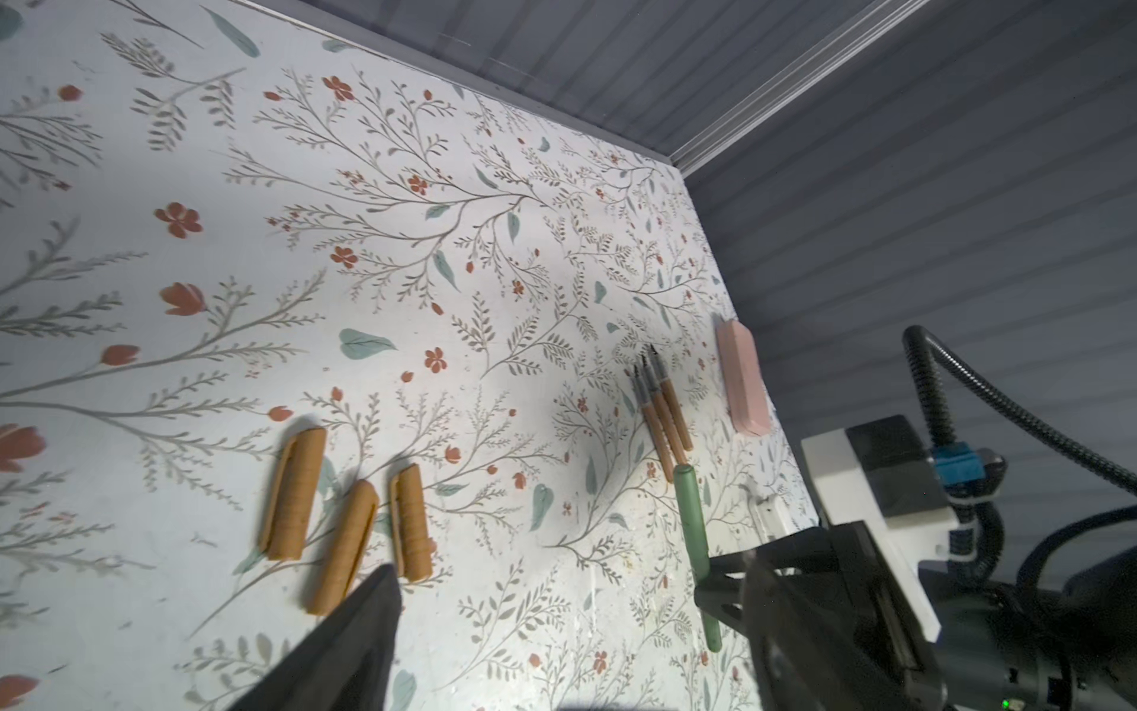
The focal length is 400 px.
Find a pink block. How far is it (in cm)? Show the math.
Pixel: (741, 382)
Edge pixels: (732, 319), (753, 435)
Apparent size = sqrt((753 - 732)**2 + (435 - 319)**2) = 118 px
Real size ~ 16.3 cm
Distance = focal length * real size / apparent size = 400 * 16.3 / 118 = 55.3 cm
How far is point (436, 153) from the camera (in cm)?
32.6
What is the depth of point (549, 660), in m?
0.261
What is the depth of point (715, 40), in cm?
51.4
